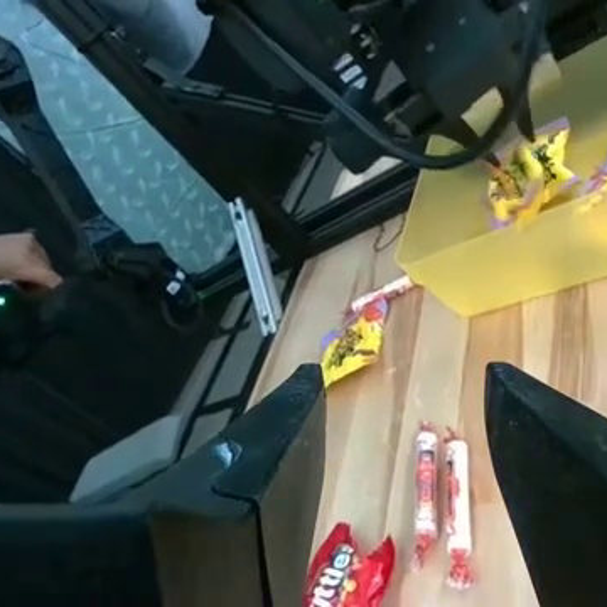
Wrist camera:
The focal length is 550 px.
[request] Is it true that the red candy packet at <348, 575> is closer to the camera than the yellow packet at <353, 344>?
[reply] yes
[request] Dragging both straight at the camera, does the red candy packet at <348, 575> reach it before the yellow packet at <353, 344>?
[reply] yes
